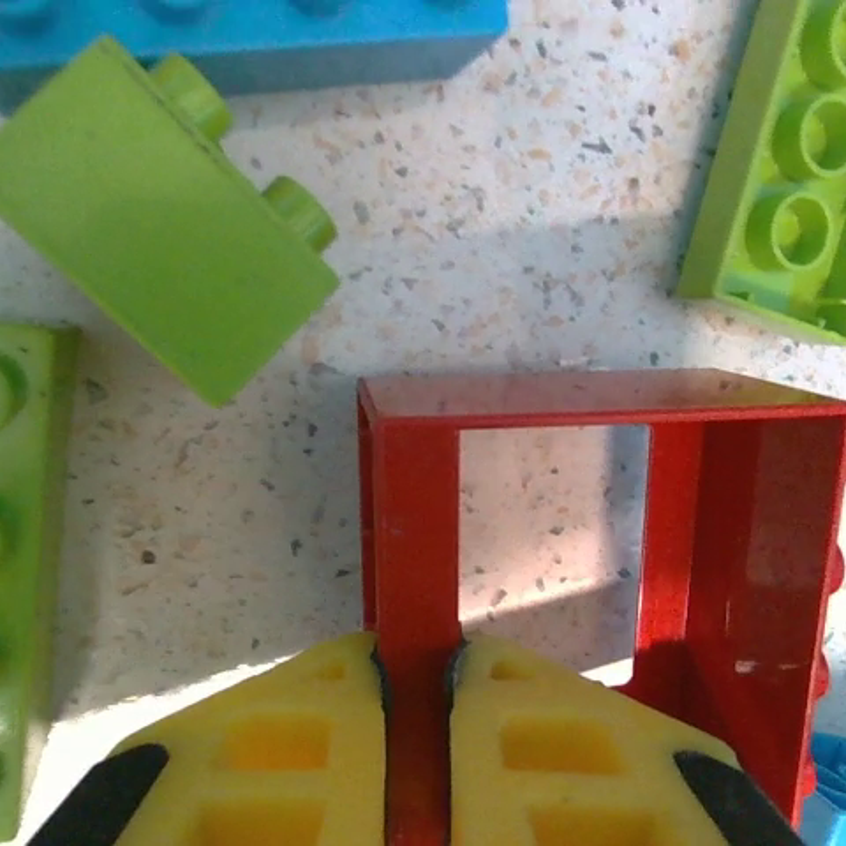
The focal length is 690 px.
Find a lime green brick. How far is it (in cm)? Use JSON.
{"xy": [110, 171], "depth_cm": 6.4}
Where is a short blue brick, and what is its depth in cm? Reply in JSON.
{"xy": [254, 44], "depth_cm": 7.7}
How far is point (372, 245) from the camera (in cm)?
10.4
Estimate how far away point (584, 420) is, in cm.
7.8
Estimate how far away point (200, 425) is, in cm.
10.1
